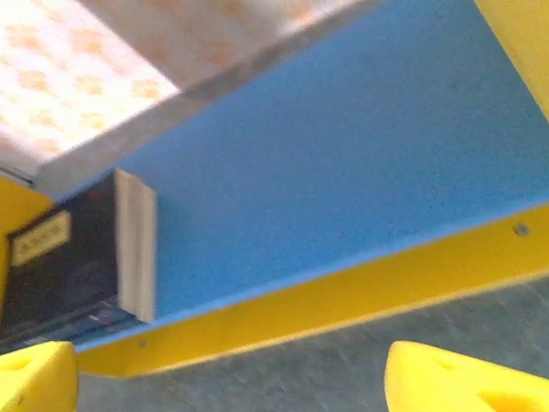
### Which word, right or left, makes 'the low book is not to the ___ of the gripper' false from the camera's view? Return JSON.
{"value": "left"}

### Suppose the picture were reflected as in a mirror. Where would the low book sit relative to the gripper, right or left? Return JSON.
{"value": "right"}

